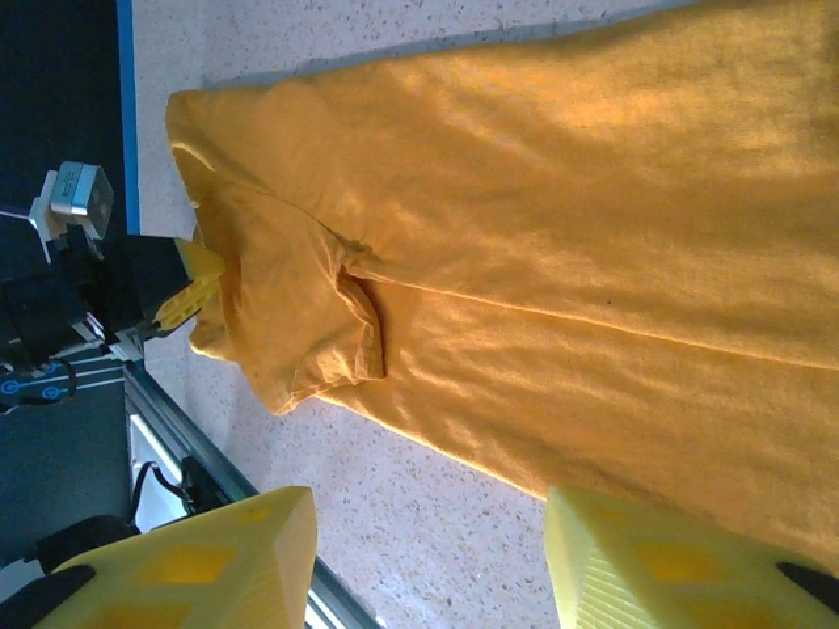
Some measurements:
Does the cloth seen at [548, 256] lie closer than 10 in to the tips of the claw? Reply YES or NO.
YES
